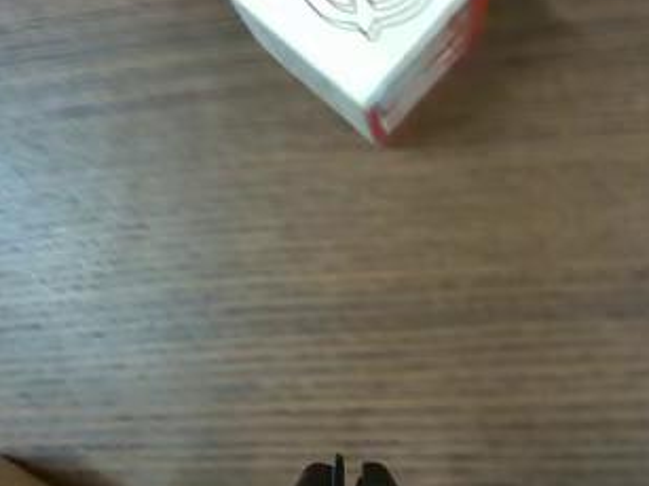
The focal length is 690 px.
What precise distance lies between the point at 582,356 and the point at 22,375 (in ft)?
0.374

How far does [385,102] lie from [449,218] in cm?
3.2

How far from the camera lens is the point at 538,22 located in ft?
0.432

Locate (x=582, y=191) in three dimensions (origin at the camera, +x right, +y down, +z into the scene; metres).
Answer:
(0.049, -0.010, 0.129)

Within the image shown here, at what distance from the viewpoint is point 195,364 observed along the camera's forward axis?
0.140 m

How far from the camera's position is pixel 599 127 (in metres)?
0.129

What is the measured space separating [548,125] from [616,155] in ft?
0.045

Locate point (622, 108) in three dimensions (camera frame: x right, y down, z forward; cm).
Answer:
(5.7, -2.6, 12.8)

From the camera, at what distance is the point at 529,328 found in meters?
0.130

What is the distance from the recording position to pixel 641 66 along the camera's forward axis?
128mm

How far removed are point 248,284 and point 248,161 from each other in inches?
0.98

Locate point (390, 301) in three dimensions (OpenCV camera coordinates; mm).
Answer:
(13, 11, 134)

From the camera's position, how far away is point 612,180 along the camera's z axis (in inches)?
5.05

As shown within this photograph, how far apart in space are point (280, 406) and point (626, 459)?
0.219ft

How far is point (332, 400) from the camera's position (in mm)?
135

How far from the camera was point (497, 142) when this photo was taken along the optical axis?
13.2cm

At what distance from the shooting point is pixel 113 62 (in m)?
0.146
